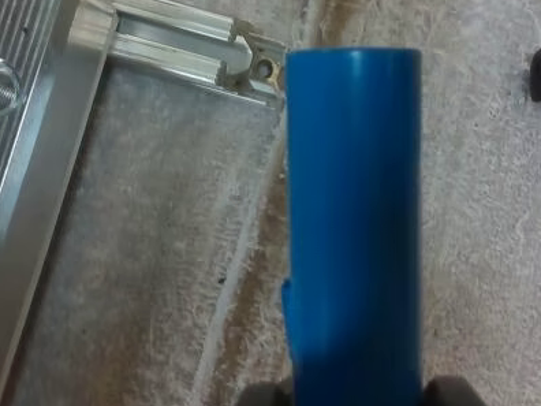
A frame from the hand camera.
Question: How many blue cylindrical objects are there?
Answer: Just one.

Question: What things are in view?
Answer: A blue cylindrical object, silvery metal framing, a worn grey-brown surface, dark tips at the bottom edge and a small black object at the right edge.

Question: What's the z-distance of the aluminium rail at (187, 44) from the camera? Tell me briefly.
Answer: About 11.5 inches from the camera.

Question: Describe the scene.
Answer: A smooth blue cylindrical object stands out in front of a worn, mottled grey-brown surface. Silvery metal framing runs along the left side and top left. Dark gripper-like tips show at the bottom edge, and a small black object is cut off at the right edge.

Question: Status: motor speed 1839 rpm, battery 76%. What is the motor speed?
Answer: 1839 rpm

